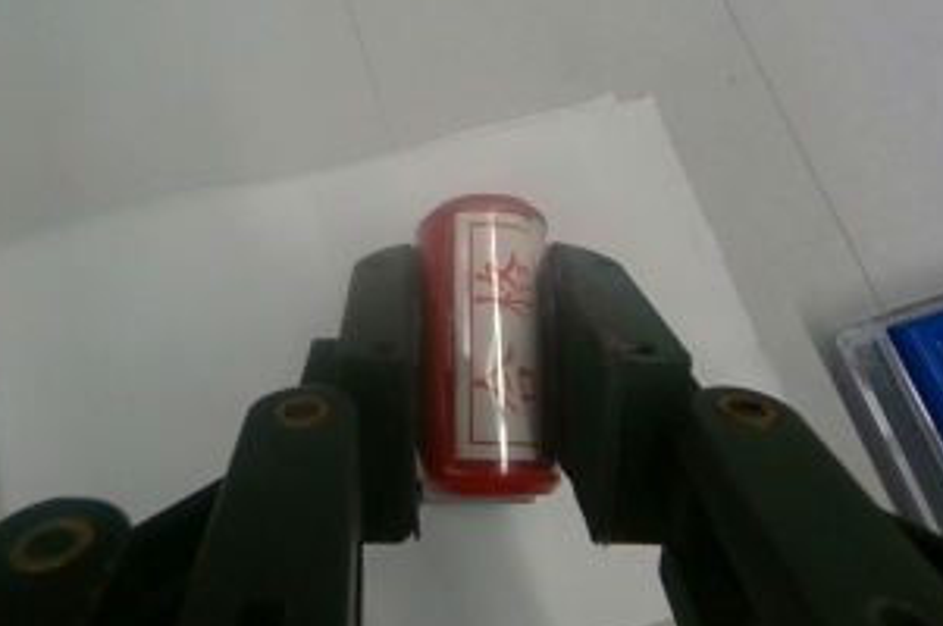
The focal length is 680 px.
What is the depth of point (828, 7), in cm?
17.0
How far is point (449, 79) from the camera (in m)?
0.162
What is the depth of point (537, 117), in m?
0.157
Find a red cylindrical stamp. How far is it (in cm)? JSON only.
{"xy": [480, 242], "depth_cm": 9.8}
